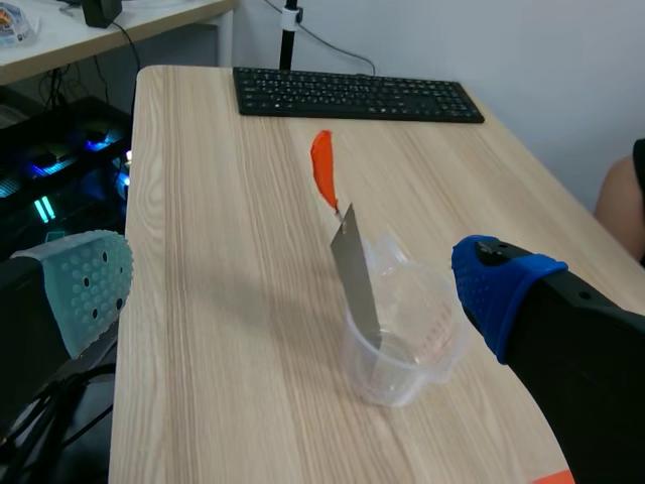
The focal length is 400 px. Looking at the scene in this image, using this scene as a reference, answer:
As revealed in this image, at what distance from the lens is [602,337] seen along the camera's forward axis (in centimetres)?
6.8

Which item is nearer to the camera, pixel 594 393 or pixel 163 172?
pixel 594 393

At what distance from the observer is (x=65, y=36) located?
612 mm

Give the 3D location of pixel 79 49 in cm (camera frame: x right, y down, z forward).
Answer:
(-39.3, -29.9, 61.1)

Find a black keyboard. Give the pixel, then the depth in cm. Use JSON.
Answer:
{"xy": [353, 97], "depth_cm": 62.8}

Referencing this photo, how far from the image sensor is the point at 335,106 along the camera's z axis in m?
0.603

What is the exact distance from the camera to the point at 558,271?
0.280ft

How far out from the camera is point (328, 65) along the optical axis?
34.74 inches

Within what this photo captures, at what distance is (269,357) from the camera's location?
32.6cm

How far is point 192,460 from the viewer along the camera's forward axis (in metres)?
0.266

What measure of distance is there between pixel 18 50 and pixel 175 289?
491 mm

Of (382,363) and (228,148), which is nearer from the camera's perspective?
(382,363)

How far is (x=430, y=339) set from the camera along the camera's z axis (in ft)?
1.080

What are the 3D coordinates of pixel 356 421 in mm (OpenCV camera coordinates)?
(21, 140, 303)

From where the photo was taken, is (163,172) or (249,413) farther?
(163,172)

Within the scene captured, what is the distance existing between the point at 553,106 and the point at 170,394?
0.787 metres

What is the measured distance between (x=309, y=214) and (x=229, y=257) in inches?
4.28

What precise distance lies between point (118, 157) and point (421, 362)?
31.84 inches

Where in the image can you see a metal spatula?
(355, 270)

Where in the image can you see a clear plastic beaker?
(398, 347)
